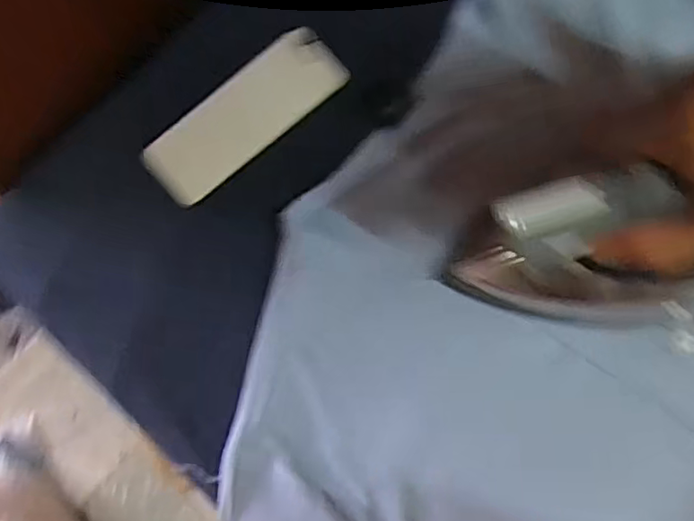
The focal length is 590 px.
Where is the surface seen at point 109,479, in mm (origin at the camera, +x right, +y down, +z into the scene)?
(-448, 412, 1120)

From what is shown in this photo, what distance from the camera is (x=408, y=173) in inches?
13.67

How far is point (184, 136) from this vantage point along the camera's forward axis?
348 mm

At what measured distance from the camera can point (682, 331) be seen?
0.332 metres

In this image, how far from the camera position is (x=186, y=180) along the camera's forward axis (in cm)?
34.9

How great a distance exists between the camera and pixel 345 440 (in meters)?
0.325

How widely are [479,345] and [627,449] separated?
0.094 m

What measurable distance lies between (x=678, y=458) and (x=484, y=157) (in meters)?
0.195

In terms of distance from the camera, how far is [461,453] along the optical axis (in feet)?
1.073

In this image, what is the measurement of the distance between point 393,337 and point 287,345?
0.060 m

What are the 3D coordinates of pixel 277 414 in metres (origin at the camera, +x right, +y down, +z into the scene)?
(-0.037, 0.083, 0.322)

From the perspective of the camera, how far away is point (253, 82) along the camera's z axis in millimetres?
357

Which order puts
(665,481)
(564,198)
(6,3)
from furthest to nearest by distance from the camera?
(6,3), (665,481), (564,198)

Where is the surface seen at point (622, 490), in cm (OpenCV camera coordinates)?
(14.6, 12.2, 31.6)

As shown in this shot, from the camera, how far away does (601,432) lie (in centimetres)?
32.4

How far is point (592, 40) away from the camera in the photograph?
1.187ft

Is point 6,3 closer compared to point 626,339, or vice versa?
point 626,339

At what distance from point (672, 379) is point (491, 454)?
0.354 feet

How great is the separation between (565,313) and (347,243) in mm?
131

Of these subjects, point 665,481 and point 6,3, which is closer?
point 665,481

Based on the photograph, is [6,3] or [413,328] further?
[6,3]

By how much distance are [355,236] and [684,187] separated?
172 millimetres

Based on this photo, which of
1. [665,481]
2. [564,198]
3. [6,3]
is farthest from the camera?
[6,3]
